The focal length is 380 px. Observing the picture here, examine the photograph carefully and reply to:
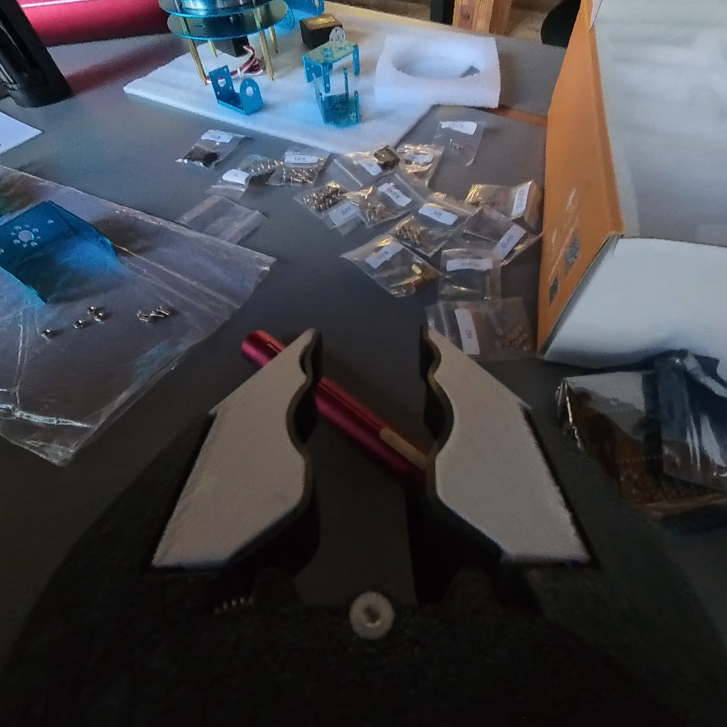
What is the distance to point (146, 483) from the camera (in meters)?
0.08

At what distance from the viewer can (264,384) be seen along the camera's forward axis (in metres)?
0.10

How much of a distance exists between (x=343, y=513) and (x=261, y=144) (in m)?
0.34

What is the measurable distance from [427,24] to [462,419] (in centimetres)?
60.4

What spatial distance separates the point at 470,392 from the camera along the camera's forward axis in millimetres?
98

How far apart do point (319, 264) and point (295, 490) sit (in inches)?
8.47

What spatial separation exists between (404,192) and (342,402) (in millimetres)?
197

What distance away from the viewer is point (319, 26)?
43.9 centimetres

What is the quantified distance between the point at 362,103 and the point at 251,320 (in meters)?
0.27

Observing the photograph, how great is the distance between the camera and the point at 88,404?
21.7 centimetres

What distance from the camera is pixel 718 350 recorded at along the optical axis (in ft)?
0.57

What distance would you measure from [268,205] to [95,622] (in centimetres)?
30.0

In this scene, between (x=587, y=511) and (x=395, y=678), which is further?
(x=587, y=511)

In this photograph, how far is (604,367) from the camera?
0.20 m

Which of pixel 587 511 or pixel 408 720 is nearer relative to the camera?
pixel 408 720

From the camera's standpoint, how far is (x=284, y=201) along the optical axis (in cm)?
30.7

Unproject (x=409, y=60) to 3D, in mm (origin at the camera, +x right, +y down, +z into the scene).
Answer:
(50, -324, 415)

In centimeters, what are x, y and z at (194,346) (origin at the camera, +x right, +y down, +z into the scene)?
(-10.1, -1.0, 23.5)

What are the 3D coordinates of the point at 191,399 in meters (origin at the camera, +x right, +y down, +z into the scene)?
(-0.094, 0.020, 0.215)

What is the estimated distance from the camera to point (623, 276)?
0.510 ft
